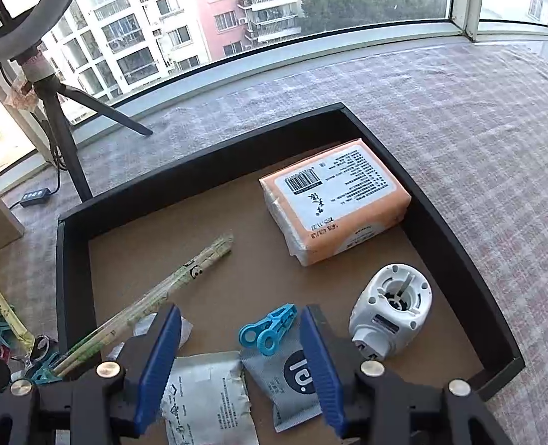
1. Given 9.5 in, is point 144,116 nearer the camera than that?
nope
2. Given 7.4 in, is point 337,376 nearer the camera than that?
yep
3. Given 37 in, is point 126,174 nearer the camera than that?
yep
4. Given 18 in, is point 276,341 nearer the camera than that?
yep
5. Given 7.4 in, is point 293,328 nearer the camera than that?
nope
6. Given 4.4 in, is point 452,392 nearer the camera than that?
yep
